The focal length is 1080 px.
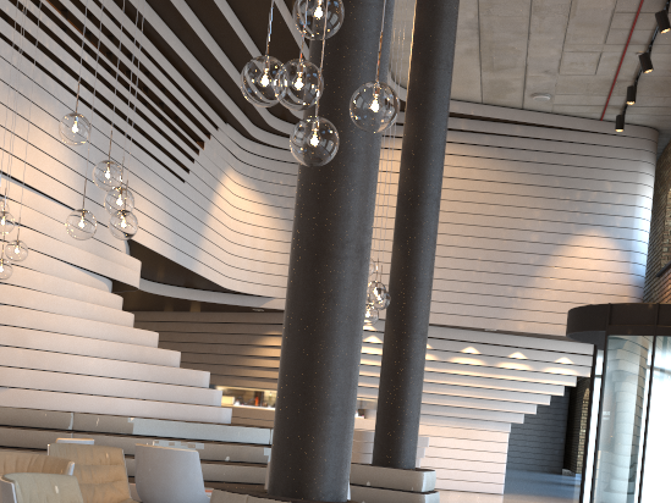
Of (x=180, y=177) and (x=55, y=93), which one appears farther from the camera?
(x=180, y=177)

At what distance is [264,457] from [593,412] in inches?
264

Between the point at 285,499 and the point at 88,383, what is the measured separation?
5.64m

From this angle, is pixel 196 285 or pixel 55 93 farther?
pixel 196 285

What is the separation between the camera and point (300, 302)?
495 centimetres

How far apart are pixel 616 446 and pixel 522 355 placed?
213 inches

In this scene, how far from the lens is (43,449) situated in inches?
364

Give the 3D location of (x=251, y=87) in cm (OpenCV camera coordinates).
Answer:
(-29, -55, 372)

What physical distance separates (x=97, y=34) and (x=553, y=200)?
897cm

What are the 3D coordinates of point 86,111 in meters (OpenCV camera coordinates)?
(-2.47, -1.38, 10.77)

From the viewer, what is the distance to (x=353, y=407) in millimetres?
4960

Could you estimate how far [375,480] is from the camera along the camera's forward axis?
8.96m

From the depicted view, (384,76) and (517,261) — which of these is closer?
(384,76)

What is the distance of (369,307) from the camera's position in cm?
809

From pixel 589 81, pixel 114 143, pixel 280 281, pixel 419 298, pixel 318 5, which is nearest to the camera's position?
pixel 318 5

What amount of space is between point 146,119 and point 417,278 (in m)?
4.77

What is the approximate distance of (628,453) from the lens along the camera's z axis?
42.5 feet

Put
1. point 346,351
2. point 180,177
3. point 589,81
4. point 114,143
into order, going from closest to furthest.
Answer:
point 346,351, point 114,143, point 180,177, point 589,81

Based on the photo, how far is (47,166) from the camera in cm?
989

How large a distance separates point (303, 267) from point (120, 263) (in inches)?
287

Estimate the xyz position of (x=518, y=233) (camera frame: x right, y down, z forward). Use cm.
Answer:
(288, -25, 1766)

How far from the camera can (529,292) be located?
690 inches

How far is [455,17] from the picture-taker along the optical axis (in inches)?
384
